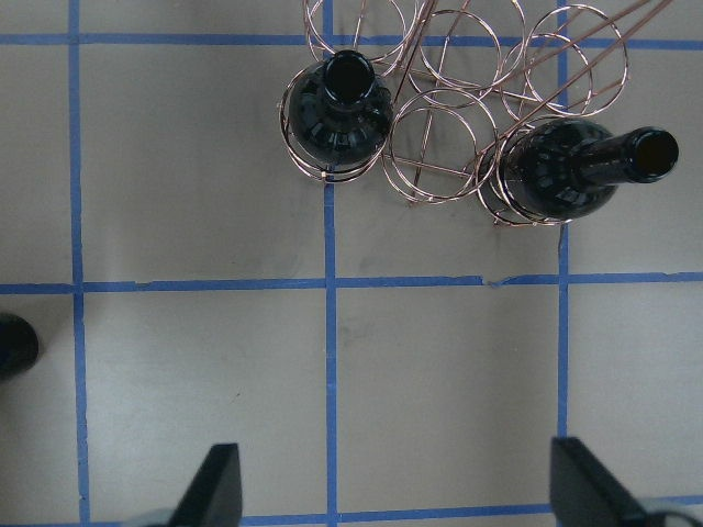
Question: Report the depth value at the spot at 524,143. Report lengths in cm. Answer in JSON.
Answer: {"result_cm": 37.2}

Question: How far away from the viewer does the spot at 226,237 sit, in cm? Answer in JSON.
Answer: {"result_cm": 49.7}

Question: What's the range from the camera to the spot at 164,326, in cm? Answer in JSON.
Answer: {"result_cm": 49.7}

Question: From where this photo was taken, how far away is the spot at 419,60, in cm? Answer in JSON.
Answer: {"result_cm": 50.4}

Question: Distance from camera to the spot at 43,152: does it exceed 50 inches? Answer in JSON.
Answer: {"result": false}

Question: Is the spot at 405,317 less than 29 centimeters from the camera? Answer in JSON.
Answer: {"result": false}

